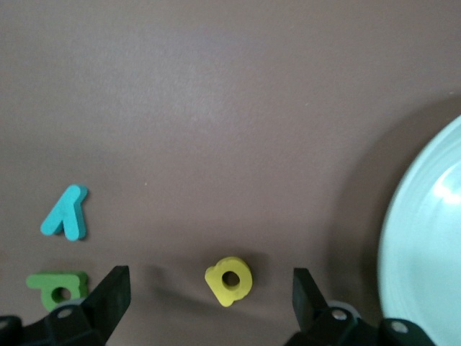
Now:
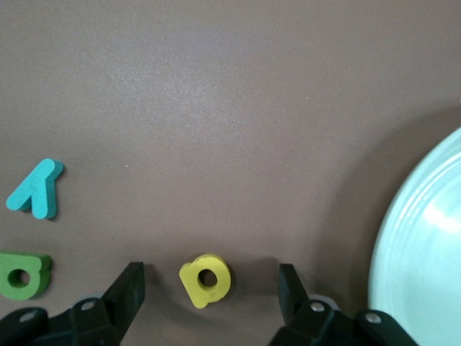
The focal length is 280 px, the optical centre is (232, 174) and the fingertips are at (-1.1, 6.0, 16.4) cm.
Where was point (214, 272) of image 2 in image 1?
[236, 273]
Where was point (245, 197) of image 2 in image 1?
[258, 202]
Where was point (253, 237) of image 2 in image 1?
[269, 237]
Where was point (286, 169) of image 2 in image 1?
[293, 172]
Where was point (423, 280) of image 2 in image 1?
[428, 261]
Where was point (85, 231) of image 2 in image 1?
[114, 247]
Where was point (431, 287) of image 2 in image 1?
[434, 267]
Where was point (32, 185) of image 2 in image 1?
[62, 210]
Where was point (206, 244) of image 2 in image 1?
[226, 247]
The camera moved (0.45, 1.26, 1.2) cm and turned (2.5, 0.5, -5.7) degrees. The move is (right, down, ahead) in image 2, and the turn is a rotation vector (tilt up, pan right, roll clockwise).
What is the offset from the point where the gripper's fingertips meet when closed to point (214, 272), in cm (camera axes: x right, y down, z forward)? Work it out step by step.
Match in image 1: (236, 273)
Lens distortion: small
Corrected for the turn = (236, 273) rotated by (-2.5, -0.5, 5.7) degrees = (223, 287)
Shift in y = 287 - 272 = 15 px
Pixels from centre = 287 - 174 = 113 px
Depth = (focal length · move down - pixels from centre · move ahead) / shift = (280 · 1.26 - 113 · 1.2) / 15 = (352.8 - 135.6) / 15 = 217.2 / 15 = 14.5 cm
Right of the camera = (x - centre x) · depth / focal length = (214 - 232) · 14.5 / 280 = -0.9 cm
Down from the camera = (y - centre y) · depth / focal length = (272 - 174) · 14.5 / 280 = 5.1 cm
From the fingertips = (right, down, depth) - fingertips = (-0.9, 5.1, 14.5) - (-1.1, 6.0, 16.4) = (0.2, -0.9, -1.9) cm
Between the fingers? maybe
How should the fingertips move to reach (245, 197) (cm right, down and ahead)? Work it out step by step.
Match in image 1: (258, 202)
Lens distortion: small
Corrected for the turn = (258, 202) rotated by (-2.5, -0.5, 5.7) degrees = (252, 217)
Shift in y = 217 - 197 = 20 px
Pixels from centre = 217 - 174 = 43 px
Depth = (focal length · move down - pixels from centre · move ahead) / shift = (280 · 1.26 - 43 · 1.2) / 20 = (352.8 - 51.6) / 20 = 301.2 / 20 = 15.1 cm
Right of the camera = (x - centre x) · depth / focal length = (245 - 232) · 15.1 / 280 = 0.7 cm
Down from the camera = (y - centre y) · depth / focal length = (197 - 174) · 15.1 / 280 = 1.2 cm
From the fingertips = (right, down, depth) - fingertips = (0.7, 1.2, 15.1) - (-1.1, 6.0, 16.4) = (1.8, -4.8, -1.3) cm
Between the fingers? no
